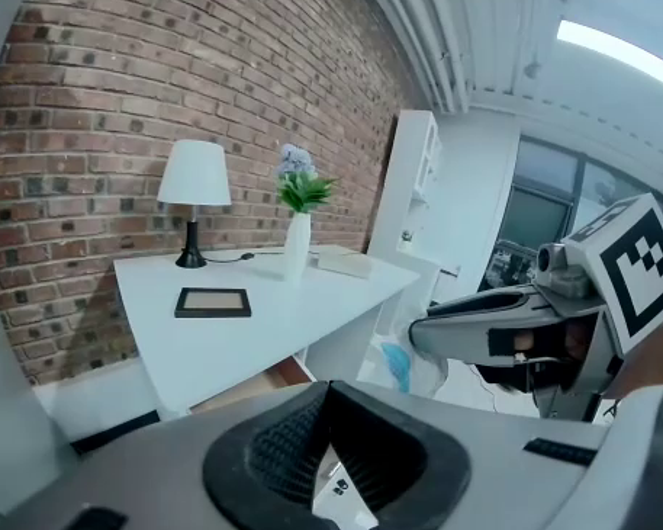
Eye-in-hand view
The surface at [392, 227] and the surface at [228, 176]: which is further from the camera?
The surface at [392, 227] is the farther one.
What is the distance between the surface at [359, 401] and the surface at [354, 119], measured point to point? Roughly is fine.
That's roughly 1515 millimetres.
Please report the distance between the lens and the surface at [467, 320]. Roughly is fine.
133 millimetres from the camera.
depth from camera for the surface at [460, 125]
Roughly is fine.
Looks like 2317 millimetres.
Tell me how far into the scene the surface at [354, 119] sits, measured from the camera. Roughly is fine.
Roughly 1241 millimetres from the viewpoint.
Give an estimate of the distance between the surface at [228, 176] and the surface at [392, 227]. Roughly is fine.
~1332 millimetres
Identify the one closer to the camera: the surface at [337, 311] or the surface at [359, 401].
the surface at [359, 401]
